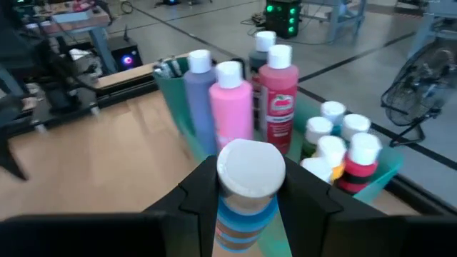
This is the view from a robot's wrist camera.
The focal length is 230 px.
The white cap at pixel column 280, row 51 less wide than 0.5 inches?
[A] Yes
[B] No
B

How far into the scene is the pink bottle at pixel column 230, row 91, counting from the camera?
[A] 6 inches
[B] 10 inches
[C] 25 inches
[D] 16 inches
B

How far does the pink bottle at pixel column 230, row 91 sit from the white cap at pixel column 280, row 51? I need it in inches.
3 inches

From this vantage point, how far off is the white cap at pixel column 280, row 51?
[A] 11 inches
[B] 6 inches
A

